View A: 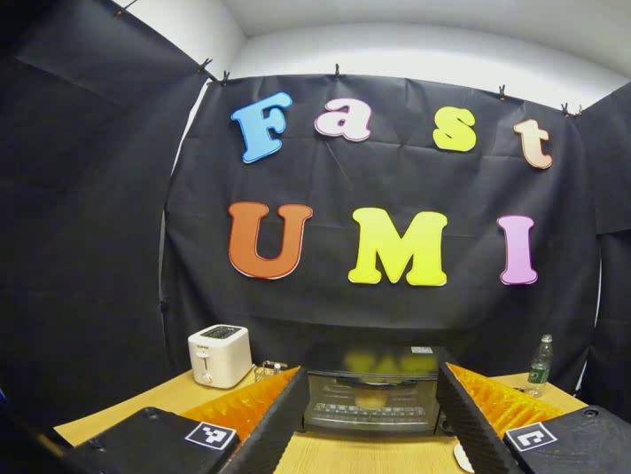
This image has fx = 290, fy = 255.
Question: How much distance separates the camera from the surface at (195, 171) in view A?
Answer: ~100.9 cm

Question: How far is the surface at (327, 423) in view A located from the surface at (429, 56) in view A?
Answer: ~165.2 cm

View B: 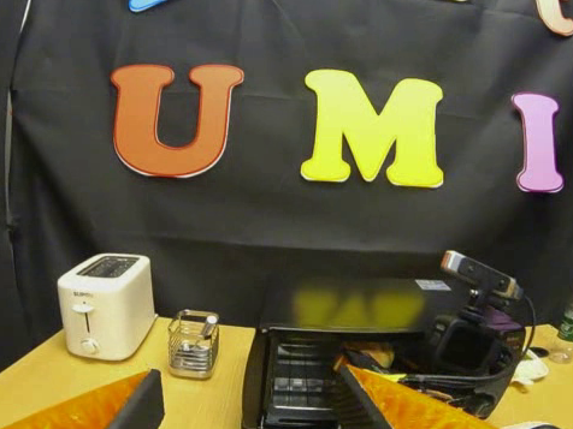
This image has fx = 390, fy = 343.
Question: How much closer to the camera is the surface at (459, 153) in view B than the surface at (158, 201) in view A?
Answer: 12.5 cm

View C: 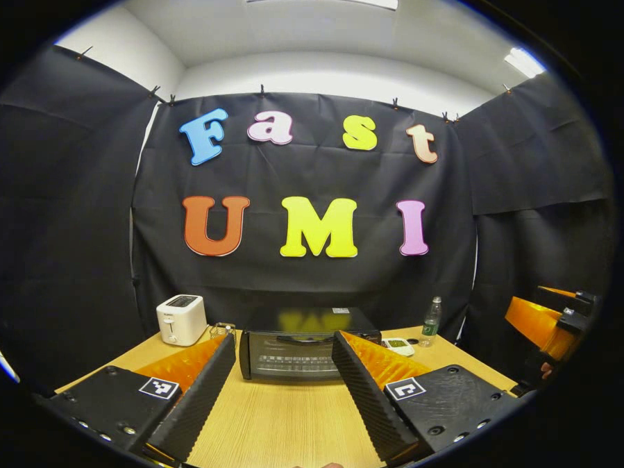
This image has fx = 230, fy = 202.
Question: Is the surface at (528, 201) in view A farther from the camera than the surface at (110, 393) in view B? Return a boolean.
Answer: True

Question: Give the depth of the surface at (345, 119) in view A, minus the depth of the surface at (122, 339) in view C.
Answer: 42.3 cm

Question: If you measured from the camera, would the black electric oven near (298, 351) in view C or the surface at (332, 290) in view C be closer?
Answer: The black electric oven near (298, 351) in view C

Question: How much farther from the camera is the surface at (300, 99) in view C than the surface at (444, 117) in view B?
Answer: 17.7 cm

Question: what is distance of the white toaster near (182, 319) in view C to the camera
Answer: ~51.6 cm

